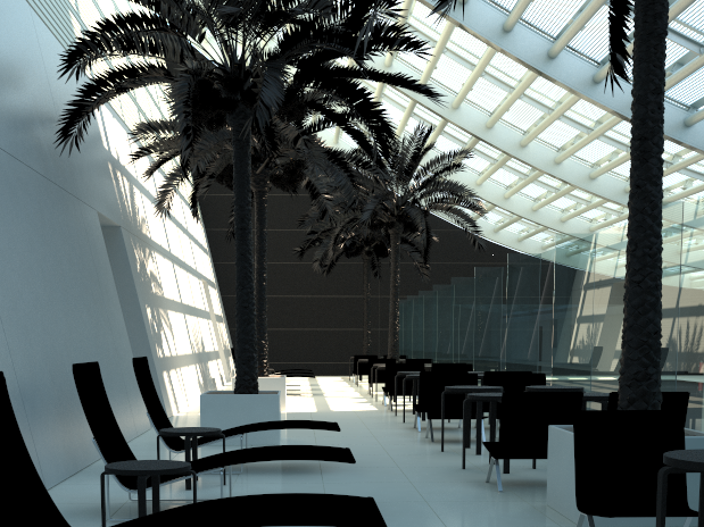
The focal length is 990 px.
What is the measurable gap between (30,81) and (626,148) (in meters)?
14.2

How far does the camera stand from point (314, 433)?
46.2 ft

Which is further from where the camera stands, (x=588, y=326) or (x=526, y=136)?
(x=526, y=136)

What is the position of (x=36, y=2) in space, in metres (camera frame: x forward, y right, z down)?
(14.45, -4.30, -3.47)

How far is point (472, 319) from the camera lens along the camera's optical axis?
21.2m

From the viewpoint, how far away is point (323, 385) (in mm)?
29332

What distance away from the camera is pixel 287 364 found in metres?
37.5

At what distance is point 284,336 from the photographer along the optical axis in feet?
123

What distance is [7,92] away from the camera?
1117cm

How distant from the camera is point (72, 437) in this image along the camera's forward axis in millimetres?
9861

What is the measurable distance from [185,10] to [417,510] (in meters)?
8.27

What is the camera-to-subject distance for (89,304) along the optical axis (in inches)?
493

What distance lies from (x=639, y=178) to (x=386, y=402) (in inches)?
511

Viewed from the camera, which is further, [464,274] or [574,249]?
[464,274]

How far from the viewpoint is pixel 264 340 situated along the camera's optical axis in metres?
18.8

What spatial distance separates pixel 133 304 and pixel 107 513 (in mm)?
10028

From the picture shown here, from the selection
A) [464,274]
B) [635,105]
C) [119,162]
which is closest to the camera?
[635,105]

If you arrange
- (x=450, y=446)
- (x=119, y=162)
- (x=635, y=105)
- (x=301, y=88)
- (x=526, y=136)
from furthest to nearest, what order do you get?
1. (x=526, y=136)
2. (x=119, y=162)
3. (x=301, y=88)
4. (x=450, y=446)
5. (x=635, y=105)

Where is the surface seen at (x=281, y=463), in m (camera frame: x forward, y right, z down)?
(10.45, -0.76, 2.12)

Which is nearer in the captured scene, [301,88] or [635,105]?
[635,105]

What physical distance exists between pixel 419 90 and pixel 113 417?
692cm

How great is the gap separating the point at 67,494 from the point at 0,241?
248 centimetres

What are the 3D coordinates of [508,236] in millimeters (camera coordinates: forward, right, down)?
(37765, 5802, -922)
